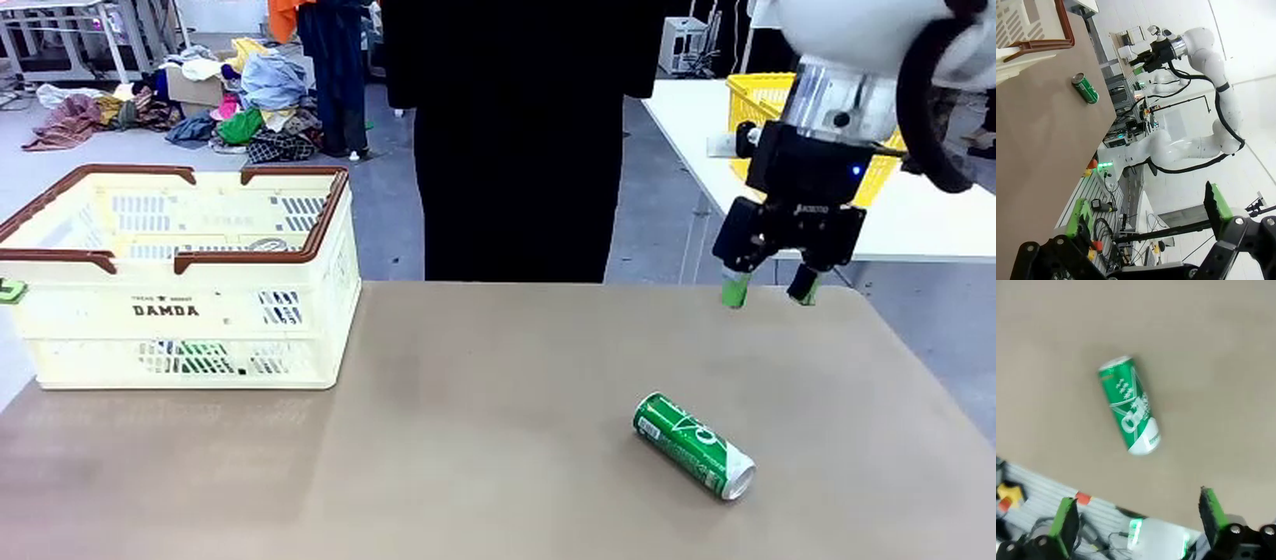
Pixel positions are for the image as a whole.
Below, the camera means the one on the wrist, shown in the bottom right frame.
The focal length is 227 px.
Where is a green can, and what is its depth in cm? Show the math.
Pixel: (1129, 414)
Endpoints: (1112, 413), (1148, 399)
Apparent size = √((1148 - 1112)² + (413 - 399)²) = 39 px
Actual size ≈ 5.1 cm
Distance from the camera = focal length × actual size / apparent size = 227 × 5.1 / 39 = 29.7 cm
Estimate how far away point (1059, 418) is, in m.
0.369
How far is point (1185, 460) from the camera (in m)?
0.367
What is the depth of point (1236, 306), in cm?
24.3
